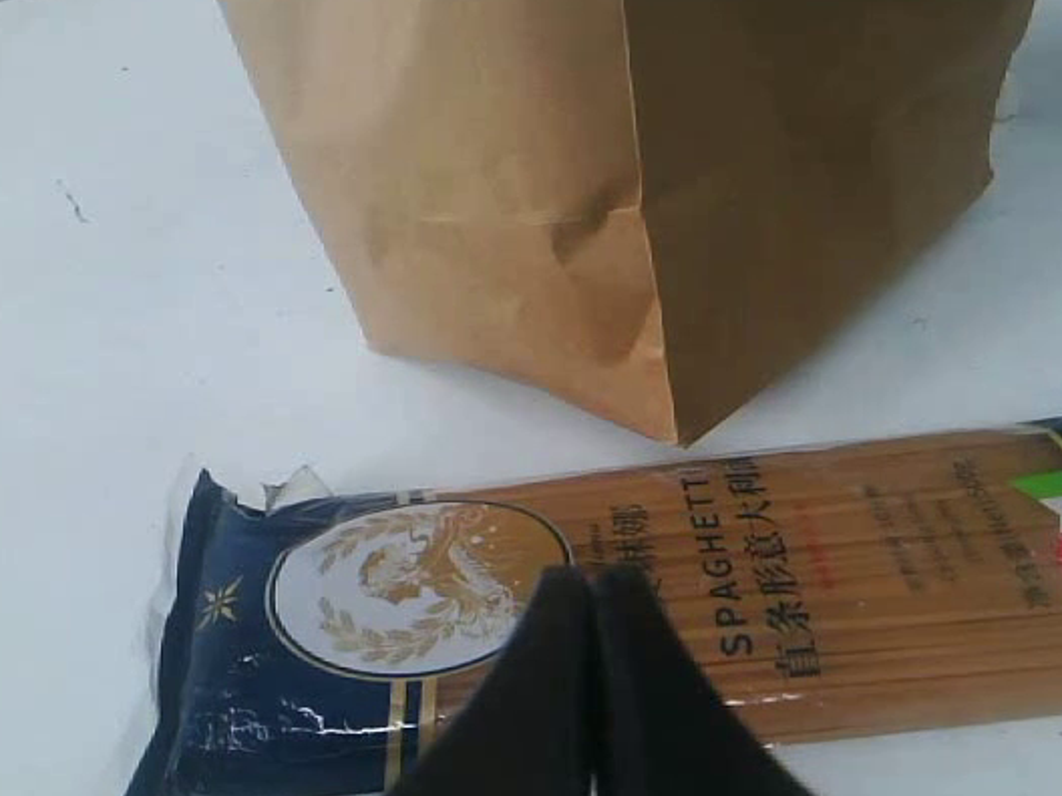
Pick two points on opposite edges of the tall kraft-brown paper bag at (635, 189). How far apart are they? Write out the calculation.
Physical size ≈ 21.6 cm
Edge pixels: (298, 189), (980, 189)
Apparent size = 980 − 298 = 682 px
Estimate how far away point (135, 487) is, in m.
0.280
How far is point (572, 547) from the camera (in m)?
0.241
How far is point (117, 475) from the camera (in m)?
0.284
